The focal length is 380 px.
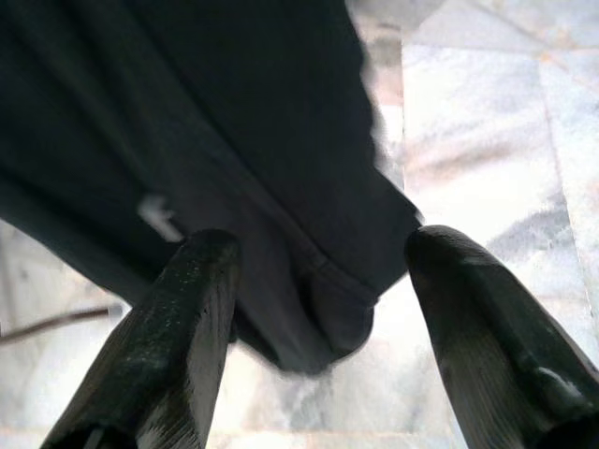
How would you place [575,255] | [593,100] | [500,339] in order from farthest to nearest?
[593,100], [575,255], [500,339]

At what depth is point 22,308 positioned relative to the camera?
907 mm

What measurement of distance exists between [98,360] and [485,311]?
0.06 meters

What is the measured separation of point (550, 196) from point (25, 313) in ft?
3.97

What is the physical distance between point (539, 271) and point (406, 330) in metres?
0.28

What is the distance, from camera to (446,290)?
78mm

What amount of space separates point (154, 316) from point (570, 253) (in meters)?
0.84

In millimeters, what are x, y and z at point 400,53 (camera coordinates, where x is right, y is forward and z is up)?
(264, 1002, 454)

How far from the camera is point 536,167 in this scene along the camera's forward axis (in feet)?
2.62

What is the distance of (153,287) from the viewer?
2.66 inches

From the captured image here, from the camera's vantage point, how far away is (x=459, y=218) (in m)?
0.78

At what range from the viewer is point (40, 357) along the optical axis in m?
0.85

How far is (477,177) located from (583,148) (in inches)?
8.95

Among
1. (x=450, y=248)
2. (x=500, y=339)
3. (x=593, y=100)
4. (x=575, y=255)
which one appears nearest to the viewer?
(x=500, y=339)

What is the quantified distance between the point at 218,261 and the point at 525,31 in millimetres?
1159

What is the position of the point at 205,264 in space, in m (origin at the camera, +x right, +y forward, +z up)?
(-0.019, 0.076, -0.008)

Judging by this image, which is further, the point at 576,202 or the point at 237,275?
the point at 576,202

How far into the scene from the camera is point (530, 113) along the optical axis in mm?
852

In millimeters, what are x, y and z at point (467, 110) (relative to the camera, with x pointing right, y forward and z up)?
(393, 886, 267)

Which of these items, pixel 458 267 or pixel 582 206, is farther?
pixel 582 206

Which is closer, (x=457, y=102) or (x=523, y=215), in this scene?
(x=523, y=215)

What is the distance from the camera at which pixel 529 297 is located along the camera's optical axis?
0.212 feet

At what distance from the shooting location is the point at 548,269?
70.6 centimetres
